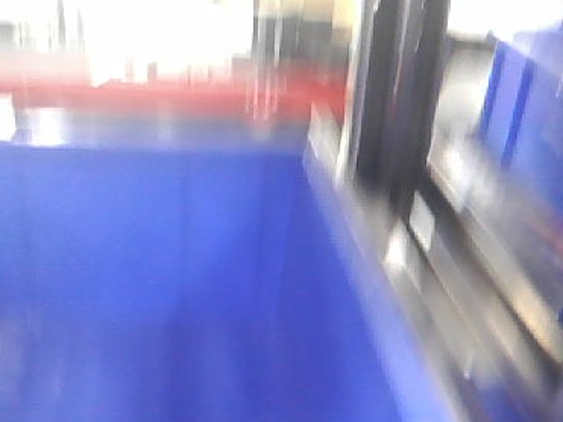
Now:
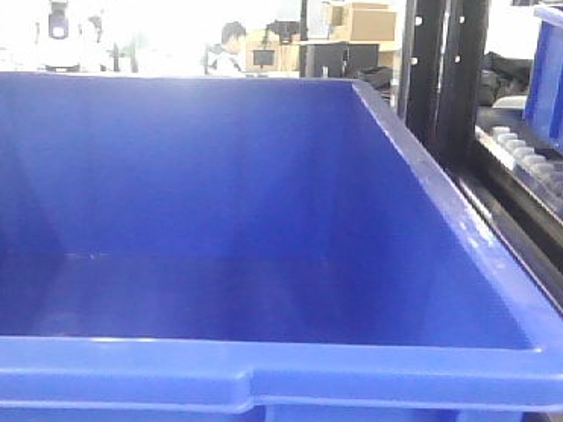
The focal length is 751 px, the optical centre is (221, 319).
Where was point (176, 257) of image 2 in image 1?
[119, 323]
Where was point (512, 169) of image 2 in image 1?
[463, 210]
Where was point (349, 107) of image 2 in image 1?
[300, 179]
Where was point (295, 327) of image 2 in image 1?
[241, 417]
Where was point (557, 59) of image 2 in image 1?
[511, 91]
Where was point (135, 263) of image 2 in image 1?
[75, 332]
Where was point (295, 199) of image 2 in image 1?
[243, 266]
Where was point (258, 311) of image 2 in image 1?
[204, 397]
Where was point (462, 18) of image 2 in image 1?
[416, 47]
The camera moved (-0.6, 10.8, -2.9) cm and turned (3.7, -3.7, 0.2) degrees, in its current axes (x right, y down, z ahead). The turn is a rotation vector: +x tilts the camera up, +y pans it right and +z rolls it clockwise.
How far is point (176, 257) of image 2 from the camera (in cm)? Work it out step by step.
In image 1: (119, 323)
Lens distortion: small
Corrected for the turn = (119, 323) rotated by (-3.7, 3.7, -0.2) degrees = (168, 372)
Shift in y = 372 − 257 = 115 px
Pixels from centre = 372 − 319 = 53 px
Depth = (focal length × move down − pixels from centre × move ahead) / shift = (751 × 10.8 − 53 × (-2.9)) / 115 = (8110.8 − (-153.7)) / 115 = 8264.5 / 115 = 71.9 cm
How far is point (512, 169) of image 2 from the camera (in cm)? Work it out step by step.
In image 1: (463, 210)
Lens distortion: small
Corrected for the turn = (463, 210) rotated by (-3.7, 3.7, -0.2) degrees = (515, 256)
Shift in y = 256 − 169 = 87 px
Pixels from centre = 256 − 319 = -63 px
Depth = (focal length × move down − pixels from centre × move ahead) / shift = (751 × 10.8 − (-63) × (-2.9)) / 87 = (8110.8 − 182.7) / 87 = 7928.1 / 87 = 91.1 cm
